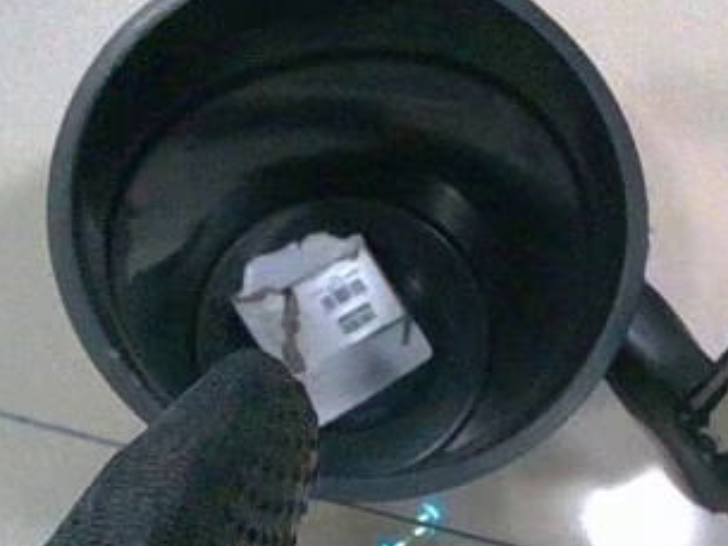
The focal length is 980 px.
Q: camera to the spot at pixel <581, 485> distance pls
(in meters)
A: I'd estimate 0.617 m.
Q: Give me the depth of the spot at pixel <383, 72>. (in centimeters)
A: Depth: 52.8 cm.
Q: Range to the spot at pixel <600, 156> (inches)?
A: It's about 18.0 in away.
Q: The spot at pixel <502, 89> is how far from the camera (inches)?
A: 19.8 in, roughly.
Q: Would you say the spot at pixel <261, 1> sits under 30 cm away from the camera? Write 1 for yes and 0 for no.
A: 0
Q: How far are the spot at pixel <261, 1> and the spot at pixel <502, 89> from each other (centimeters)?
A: About 12.9 cm.
